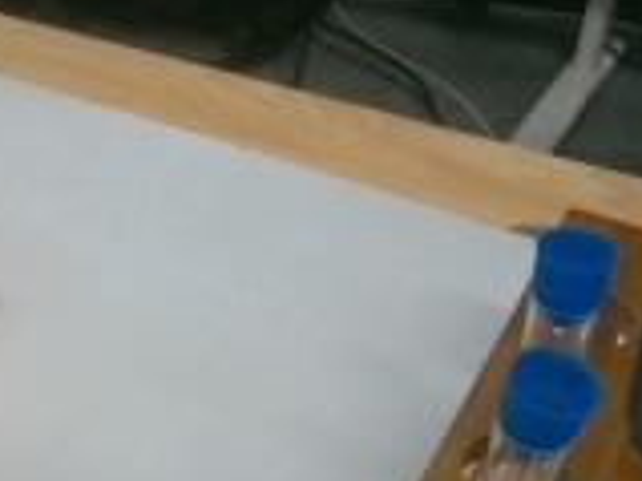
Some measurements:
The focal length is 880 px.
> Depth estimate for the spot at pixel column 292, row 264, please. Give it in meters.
0.392
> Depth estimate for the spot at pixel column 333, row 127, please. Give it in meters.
0.519
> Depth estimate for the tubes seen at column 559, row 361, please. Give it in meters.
0.185
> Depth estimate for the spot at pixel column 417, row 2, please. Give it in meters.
2.059
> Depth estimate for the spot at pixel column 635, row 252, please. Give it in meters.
0.275
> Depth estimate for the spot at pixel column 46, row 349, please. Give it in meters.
0.344
